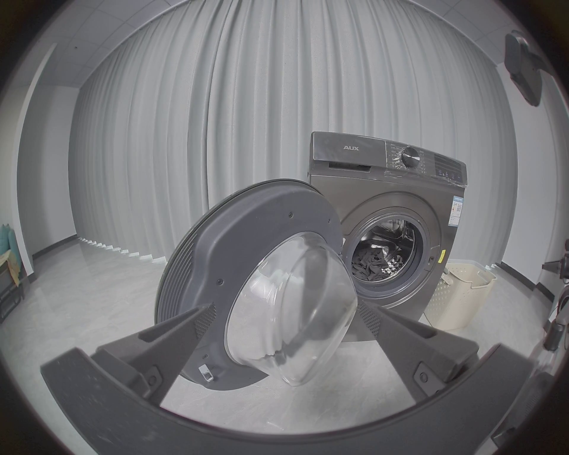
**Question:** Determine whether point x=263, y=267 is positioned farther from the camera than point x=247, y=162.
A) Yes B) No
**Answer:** B

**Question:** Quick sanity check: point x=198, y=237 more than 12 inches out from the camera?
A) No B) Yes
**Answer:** A

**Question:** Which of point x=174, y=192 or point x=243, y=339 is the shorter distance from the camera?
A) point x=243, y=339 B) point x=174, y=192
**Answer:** A

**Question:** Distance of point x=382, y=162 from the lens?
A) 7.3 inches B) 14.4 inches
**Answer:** B

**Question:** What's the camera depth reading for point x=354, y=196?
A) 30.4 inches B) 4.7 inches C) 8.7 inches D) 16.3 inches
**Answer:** D

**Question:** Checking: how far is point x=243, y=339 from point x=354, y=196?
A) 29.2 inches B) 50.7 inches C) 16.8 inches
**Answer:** C

